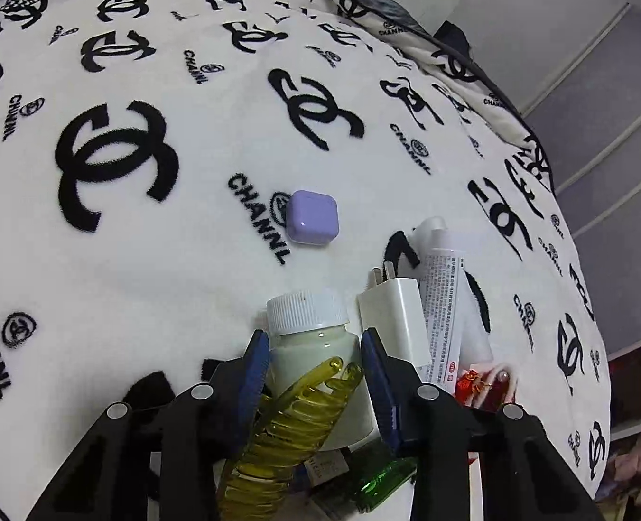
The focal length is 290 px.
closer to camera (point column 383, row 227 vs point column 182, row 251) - point column 182, row 251
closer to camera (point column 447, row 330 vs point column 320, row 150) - point column 447, row 330
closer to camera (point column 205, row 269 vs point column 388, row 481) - point column 388, row 481
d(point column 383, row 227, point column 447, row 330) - 8.6 cm
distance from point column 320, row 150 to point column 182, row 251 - 13.5 cm
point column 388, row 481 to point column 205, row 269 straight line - 13.4 cm
